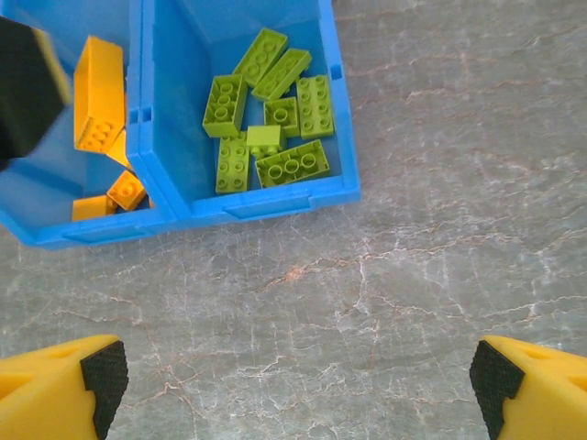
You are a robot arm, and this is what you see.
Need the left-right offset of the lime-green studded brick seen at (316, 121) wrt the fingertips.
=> 1.9 cm right
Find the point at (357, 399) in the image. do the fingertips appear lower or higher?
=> higher
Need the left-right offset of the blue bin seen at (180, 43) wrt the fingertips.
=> 10.9 cm left
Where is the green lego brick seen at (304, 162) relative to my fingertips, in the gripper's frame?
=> 0.7 cm right, then 2.8 cm down, then 25.2 cm forward
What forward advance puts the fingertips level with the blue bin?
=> approx. 29.9 cm
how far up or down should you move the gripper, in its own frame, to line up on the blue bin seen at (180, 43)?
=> 7.3 cm up
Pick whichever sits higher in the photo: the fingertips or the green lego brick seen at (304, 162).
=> the green lego brick seen at (304, 162)
